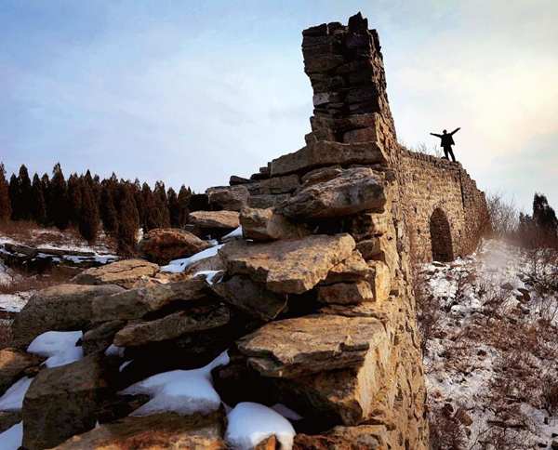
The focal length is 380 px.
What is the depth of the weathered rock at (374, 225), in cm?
299.6
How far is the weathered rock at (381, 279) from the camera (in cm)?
284.2
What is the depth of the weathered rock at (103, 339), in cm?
273.4
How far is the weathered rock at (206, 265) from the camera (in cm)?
362.5
